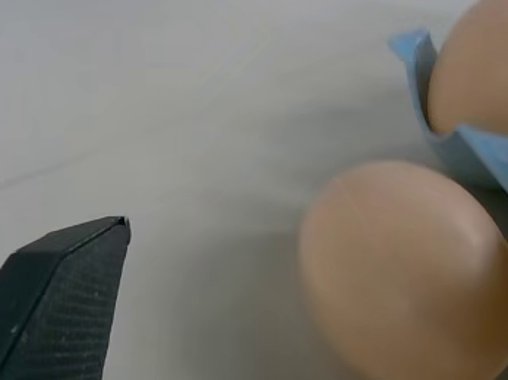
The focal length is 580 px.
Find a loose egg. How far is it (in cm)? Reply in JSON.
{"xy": [410, 279], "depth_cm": 9.4}
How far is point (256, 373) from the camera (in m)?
0.119
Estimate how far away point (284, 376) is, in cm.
11.8
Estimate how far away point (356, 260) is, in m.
0.100
